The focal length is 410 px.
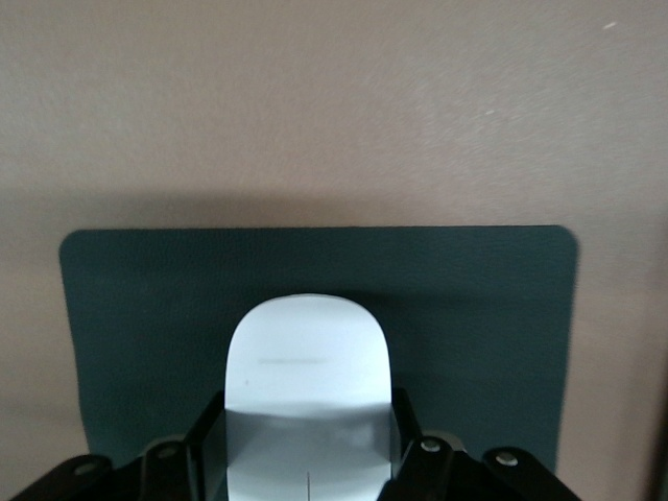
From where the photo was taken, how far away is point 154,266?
0.161m

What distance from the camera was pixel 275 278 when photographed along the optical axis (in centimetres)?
16.1

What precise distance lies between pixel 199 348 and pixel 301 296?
5.3 cm

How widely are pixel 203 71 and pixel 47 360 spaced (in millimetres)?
136

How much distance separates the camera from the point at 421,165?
5.97 inches

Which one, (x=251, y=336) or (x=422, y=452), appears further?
(x=251, y=336)

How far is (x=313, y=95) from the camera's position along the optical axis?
147mm

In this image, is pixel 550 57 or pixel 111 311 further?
pixel 111 311

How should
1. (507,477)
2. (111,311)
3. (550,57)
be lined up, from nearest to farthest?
(507,477), (550,57), (111,311)

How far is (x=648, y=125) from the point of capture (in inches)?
5.81

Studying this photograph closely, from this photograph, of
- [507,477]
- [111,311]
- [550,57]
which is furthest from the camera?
[111,311]

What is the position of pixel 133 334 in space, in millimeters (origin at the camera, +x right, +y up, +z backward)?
(-85, -33, -167)

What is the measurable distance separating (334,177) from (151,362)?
0.355 ft

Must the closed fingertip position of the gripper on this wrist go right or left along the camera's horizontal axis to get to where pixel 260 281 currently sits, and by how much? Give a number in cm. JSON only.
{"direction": "left", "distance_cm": 2.0}

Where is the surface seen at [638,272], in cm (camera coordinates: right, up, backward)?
(11.9, -0.7, -15.8)

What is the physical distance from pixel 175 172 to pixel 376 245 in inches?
3.21

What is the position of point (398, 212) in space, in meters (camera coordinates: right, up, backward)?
(0.023, 0.016, -0.155)

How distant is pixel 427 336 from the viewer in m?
0.165

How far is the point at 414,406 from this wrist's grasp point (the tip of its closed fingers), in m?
0.044

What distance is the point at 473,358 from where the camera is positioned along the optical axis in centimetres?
16.7

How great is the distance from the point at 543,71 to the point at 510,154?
0.031m

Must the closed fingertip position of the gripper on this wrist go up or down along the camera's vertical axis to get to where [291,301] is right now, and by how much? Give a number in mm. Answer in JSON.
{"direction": "up", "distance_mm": 45}

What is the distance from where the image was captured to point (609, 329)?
16.3 cm

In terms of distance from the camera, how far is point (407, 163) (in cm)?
15.2

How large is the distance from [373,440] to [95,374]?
119mm

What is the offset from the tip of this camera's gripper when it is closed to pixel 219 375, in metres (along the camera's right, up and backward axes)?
(-0.039, 0.012, -0.005)
